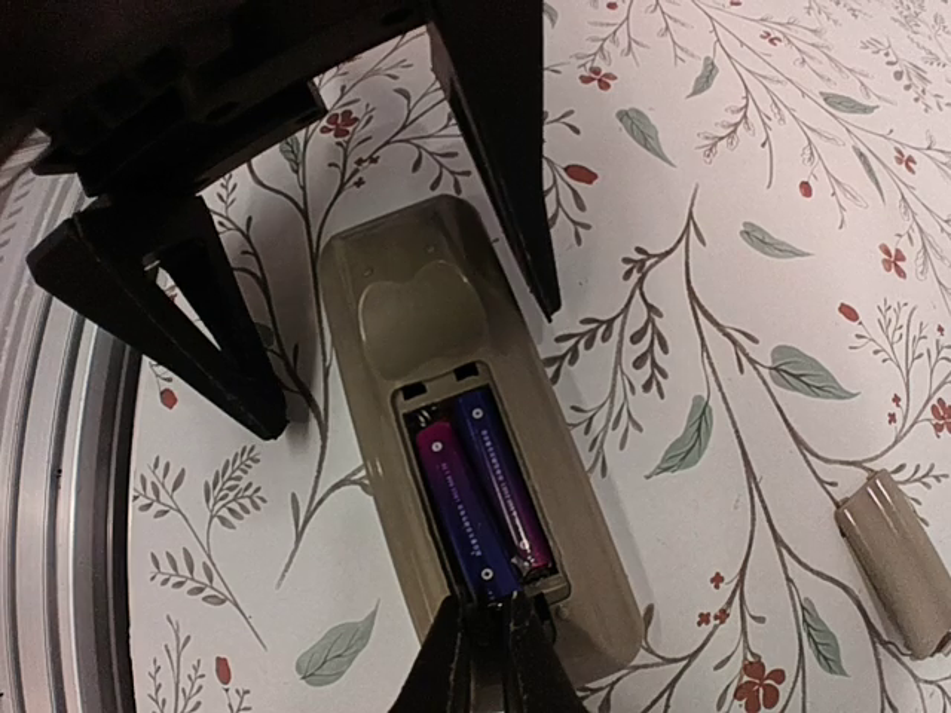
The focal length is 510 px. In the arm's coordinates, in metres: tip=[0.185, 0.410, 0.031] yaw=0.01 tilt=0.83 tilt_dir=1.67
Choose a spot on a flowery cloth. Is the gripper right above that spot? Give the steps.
Flowery cloth: pixel (745, 349)
Spot straight below the gripper: (484, 612)
Gap right in the image: about 0.076 m
Gap up in the image: about 0.062 m
Image right, in the arm's axes = (cos(yaw), sin(yaw)) = (cos(0.01), sin(0.01)) = (1.000, 0.010)
Image up, in the arm's axes = (-sin(yaw), cos(yaw)) = (-0.010, 1.000)
Move = gap right * image right + gap up * image up = 0.076 * (1.000, 0.010) + 0.062 * (-0.010, 1.000) = (0.075, 0.063) m
Goal = tip + move = (0.185, 0.410) + (0.075, 0.063) = (0.260, 0.473) m
Distance to move = sqrt(0.075^2 + 0.063^2) = 0.098 m
Lined up (within 0.02 m)? 0.098 >= 0.02, so no
